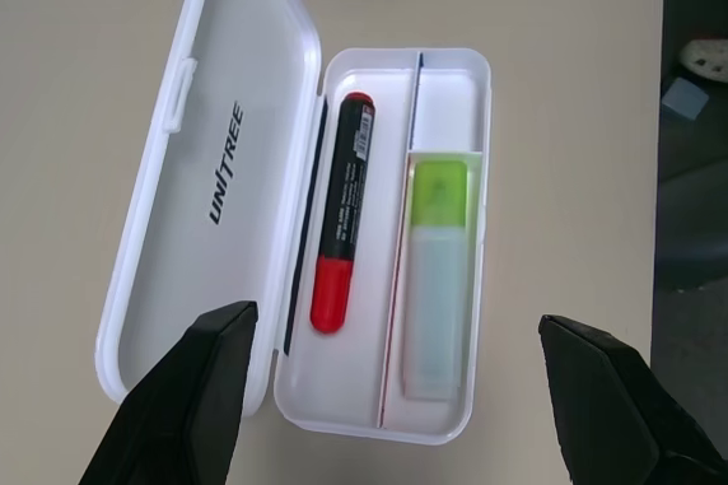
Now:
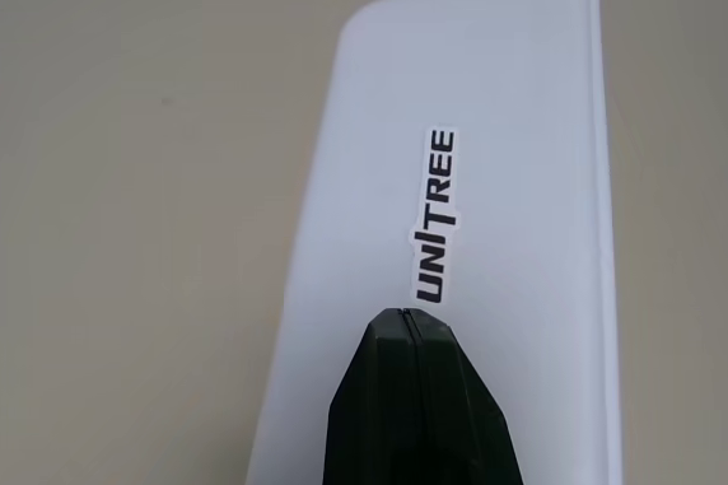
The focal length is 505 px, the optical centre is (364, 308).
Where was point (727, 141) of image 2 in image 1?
[581, 155]
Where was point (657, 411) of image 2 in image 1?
[519, 327]
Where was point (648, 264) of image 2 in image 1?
[524, 236]
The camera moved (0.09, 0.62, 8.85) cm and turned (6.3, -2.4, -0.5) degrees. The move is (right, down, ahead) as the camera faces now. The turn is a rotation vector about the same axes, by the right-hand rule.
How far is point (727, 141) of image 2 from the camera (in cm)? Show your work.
In image 1: (581, 155)
Lens distortion: small
Corrected for the turn = (581, 155) rotated by (-6.3, 2.4, 0.5) degrees = (601, 214)
Parallax in x = 601 - 727 = -126 px
Pixels from centre = 601 - 364 = 237 px
Depth = (focal length * move right - pixels from centre * move ahead) / parallax = (505 * 0.09 - 237 * 8.85) / (-126) = (45.45 - 2097.45) / (-126) = -2052 / (-126) = 16.3 cm
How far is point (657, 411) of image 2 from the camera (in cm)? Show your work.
In image 1: (519, 327)
Lens distortion: small
Corrected for the turn = (519, 327) rotated by (-6.3, 2.4, 0.5) degrees = (544, 385)
Parallax in x = 544 - 657 = -113 px
Pixels from centre = 544 - 364 = 180 px
Depth = (focal length * move right - pixels from centre * move ahead) / parallax = (505 * 0.09 - 180 * 8.85) / (-113) = (45.45 - 1593) / (-113) = -1547.55 / (-113) = 13.7 cm
